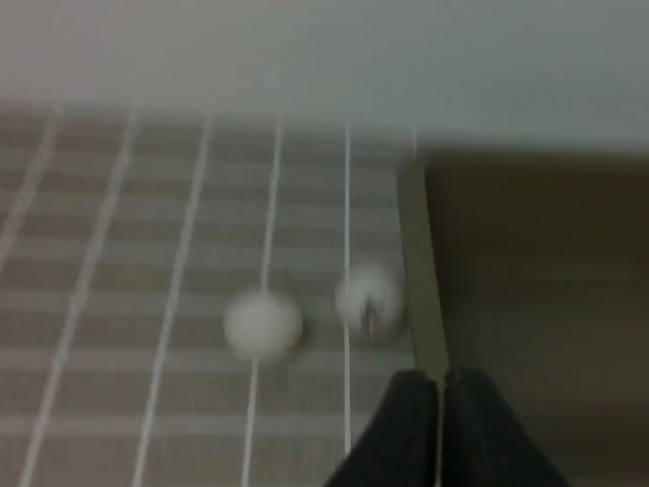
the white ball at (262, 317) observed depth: 422 millimeters
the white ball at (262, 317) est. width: 40 millimeters
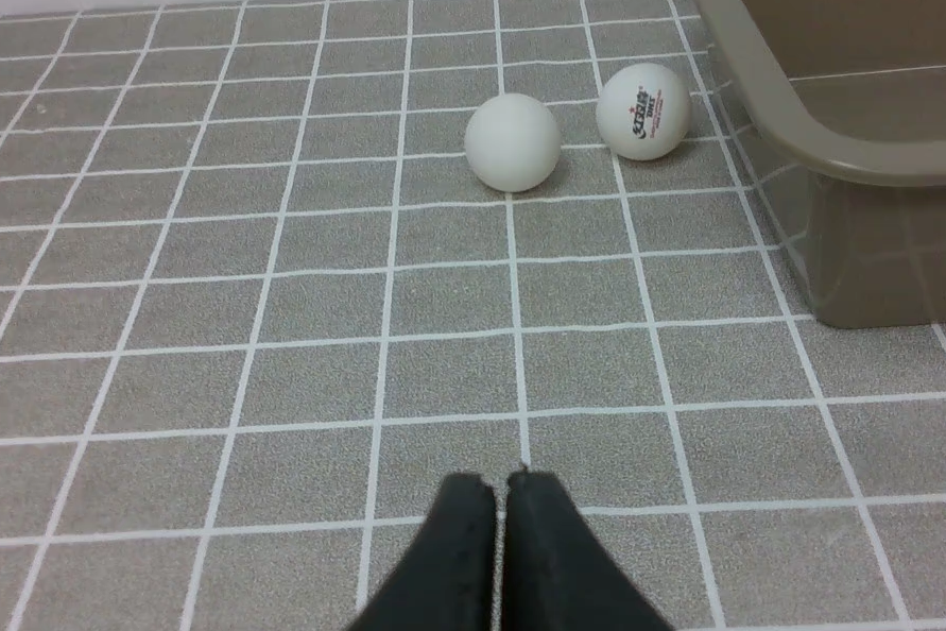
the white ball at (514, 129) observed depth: 377 millimeters
